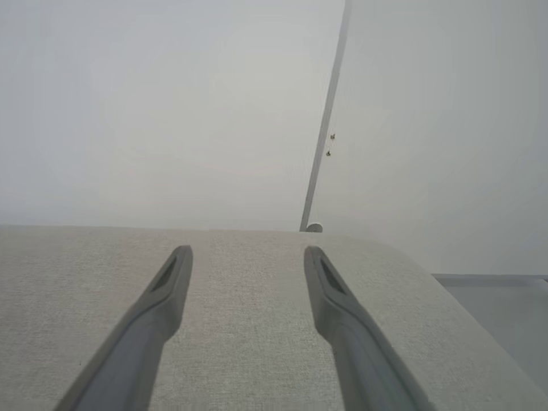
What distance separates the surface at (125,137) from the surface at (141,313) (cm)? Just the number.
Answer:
51.8
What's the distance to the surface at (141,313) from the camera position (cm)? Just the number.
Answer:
7.0
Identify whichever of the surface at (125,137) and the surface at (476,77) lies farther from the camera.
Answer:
surface at (476,77)
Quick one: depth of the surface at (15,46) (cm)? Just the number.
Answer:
41.2
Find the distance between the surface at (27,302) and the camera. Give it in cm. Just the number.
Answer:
23.2
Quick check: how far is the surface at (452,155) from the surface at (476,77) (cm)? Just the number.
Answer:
16.4
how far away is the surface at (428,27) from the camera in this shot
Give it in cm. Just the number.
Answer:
57.2
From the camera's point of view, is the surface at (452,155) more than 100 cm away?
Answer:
Nope.
